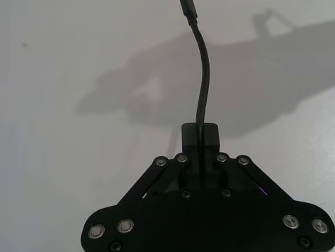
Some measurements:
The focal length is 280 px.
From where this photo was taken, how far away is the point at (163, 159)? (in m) 0.155 m.
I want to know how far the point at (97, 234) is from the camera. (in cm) 10.6 cm.
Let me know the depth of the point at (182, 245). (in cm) 9.9 cm.
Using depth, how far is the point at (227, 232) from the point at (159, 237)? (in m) 0.024 m.
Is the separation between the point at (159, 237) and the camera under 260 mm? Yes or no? Yes.
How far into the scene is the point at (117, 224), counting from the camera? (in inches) 4.3 in.
